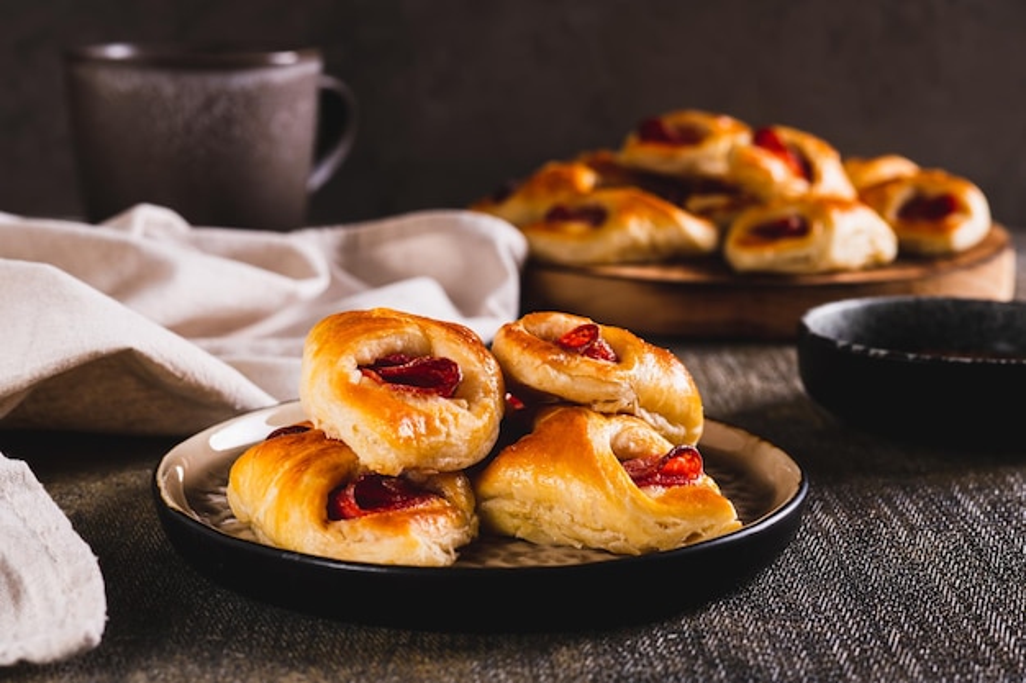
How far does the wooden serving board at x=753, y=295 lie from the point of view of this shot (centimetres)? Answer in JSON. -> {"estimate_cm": 87.5}
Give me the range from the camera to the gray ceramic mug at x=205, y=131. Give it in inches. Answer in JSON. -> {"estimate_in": 35.8}
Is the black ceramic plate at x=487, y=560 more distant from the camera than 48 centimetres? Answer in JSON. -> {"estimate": true}
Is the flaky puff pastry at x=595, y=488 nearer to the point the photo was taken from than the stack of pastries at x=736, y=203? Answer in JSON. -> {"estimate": true}
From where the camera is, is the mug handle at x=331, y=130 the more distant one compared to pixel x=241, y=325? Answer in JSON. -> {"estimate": true}
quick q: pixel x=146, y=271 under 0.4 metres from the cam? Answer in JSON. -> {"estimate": false}
